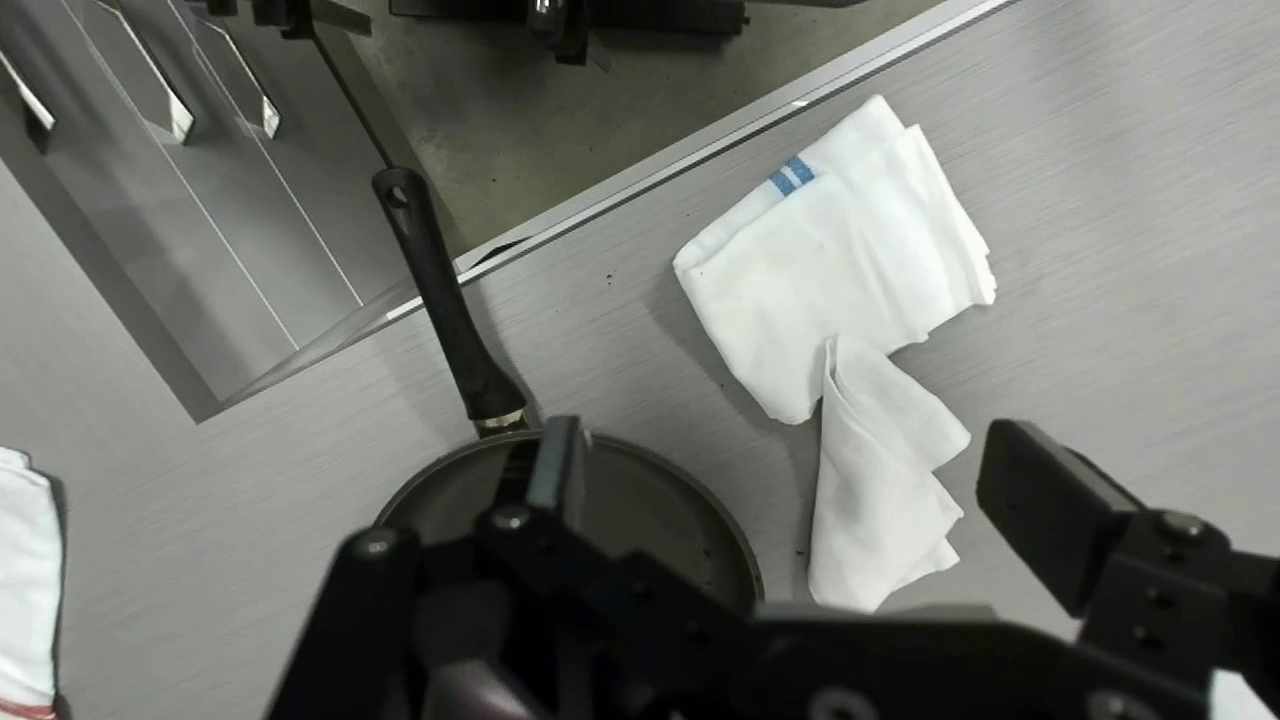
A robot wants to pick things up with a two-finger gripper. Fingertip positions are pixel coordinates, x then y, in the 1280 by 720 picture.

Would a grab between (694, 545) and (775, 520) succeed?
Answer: Yes

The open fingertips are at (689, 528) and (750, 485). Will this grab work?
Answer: Yes

